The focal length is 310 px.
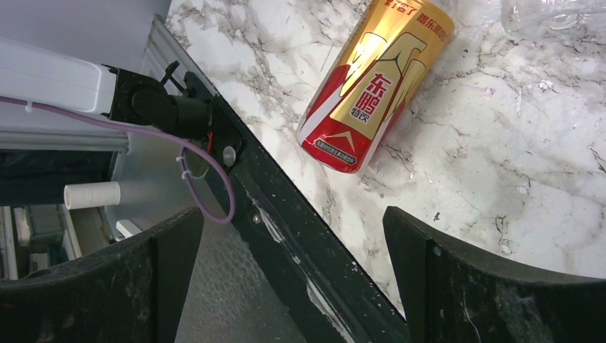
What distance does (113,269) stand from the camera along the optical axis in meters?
0.079

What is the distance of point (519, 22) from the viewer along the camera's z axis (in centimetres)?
21.8

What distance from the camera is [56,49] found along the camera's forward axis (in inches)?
21.89

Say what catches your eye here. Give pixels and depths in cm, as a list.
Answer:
- amber bottle [376,82]: 22.8 cm
- black base rail [286,236]: 38.3 cm

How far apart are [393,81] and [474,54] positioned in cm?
7.2

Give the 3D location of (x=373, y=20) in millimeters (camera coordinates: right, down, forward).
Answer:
(49, -110, 222)

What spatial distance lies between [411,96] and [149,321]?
23.4 centimetres

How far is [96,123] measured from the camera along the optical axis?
1.216ft

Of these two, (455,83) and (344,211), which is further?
(344,211)

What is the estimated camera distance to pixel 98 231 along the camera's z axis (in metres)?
2.194

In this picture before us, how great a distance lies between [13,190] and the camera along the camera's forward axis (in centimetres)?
69.7

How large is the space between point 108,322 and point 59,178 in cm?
86.7

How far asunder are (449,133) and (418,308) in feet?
0.605

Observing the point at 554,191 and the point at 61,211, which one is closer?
the point at 554,191

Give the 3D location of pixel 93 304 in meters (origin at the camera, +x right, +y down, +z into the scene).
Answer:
(-0.050, 0.030, 0.071)

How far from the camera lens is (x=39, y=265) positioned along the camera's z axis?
1872 millimetres

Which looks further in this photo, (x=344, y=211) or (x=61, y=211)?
(x=61, y=211)

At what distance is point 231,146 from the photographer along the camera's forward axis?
1.446 ft
